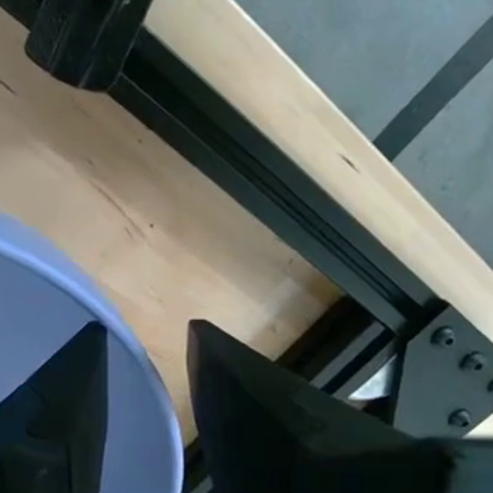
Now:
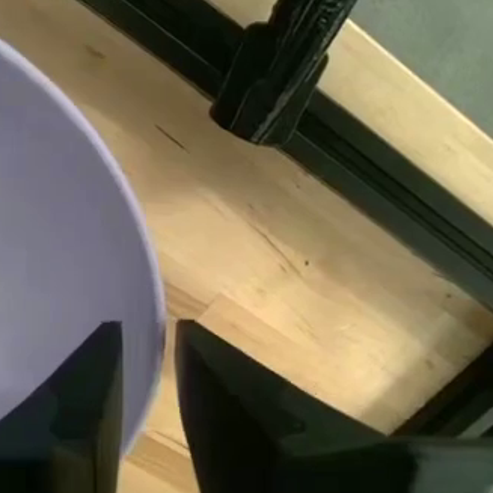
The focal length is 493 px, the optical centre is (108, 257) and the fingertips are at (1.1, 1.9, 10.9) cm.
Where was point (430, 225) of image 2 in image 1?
[269, 188]
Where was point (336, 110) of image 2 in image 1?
[170, 57]
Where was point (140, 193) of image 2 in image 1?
out of view
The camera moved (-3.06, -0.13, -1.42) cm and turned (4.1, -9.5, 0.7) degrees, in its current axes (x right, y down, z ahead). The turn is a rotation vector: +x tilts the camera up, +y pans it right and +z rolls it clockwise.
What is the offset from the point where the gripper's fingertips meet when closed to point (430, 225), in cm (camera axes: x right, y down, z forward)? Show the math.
In image 1: (269, 188)
Lens distortion: small
Without the rotation = (269, 188) rotated by (-4.1, 9.5, -0.7) degrees = (363, 217)
Disparity in x = 363 - 430 = -67 px
Pixels from centre = 363 - 108 = 255 px
Depth = (focal length * move right - pixels from centre * move ahead) / disparity = (493 * (-3.06) - 255 * (-1.42)) / (-67) = (-1508.58 - (-362.1)) / (-67) = -1146.48 / (-67) = 17.1 cm
Right of the camera ~ 11.3 cm
Down from the camera ~ -1.1 cm
From the fingertips = (right, down, depth) - fingertips = (11.3, -1.1, 17.1) - (1.1, 1.9, 10.9) = (10.2, -3.0, 6.2) cm
Between the fingers? no
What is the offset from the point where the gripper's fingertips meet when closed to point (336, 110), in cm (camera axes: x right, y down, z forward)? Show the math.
In image 1: (170, 57)
Lens distortion: small
Without the rotation = (170, 57) rotated by (-4.1, 9.5, -0.7) degrees = (251, 90)
Disparity in x = 251 - 336 = -85 px
Pixels from centre = 251 - 108 = 143 px
Depth = (focal length * move right - pixels from centre * move ahead) / disparity = (493 * (-3.06) - 143 * (-1.42)) / (-85) = (-1508.58 - (-203.06)) / (-85) = -1305.52 / (-85) = 15.4 cm
Right of the camera = (x - centre x) * depth / focal length = (336 - 108) * 15.4 / 493 = 7.1 cm
Down from the camera = (y - centre y) * depth / focal length = (110 - 257) * 15.4 / 493 = -4.6 cm
From the fingertips = (right, down, depth) - fingertips = (7.1, -4.6, 15.4) - (1.1, 1.9, 10.9) = (6.0, -6.5, 4.5) cm
Between the fingers? no
